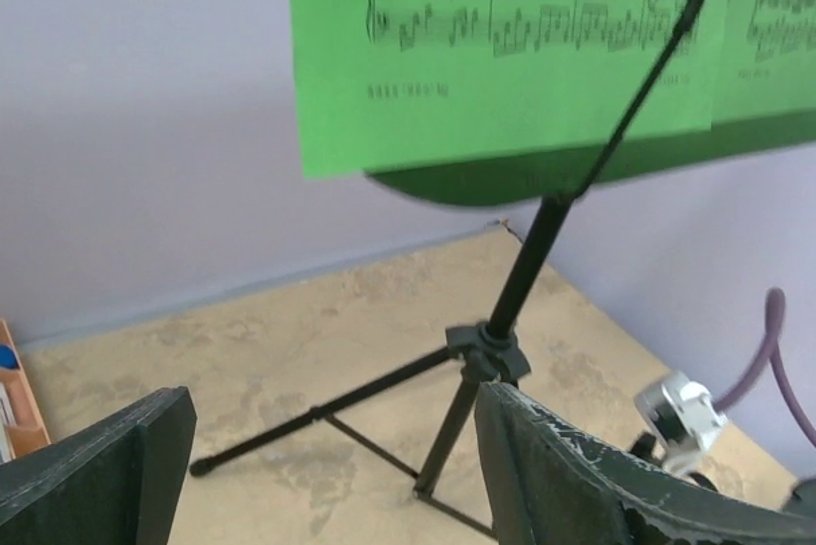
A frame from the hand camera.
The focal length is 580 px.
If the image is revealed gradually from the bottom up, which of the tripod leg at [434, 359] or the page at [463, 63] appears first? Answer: the tripod leg
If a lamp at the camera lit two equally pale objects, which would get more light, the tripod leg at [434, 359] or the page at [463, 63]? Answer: the page
